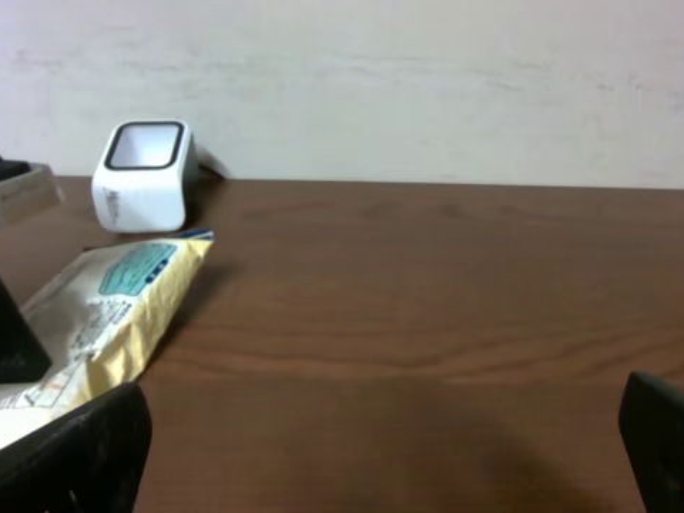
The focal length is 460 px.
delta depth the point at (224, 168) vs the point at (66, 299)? 0.279 m
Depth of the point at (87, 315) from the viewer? 0.322 m
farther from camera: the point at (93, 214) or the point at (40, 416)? The point at (93, 214)
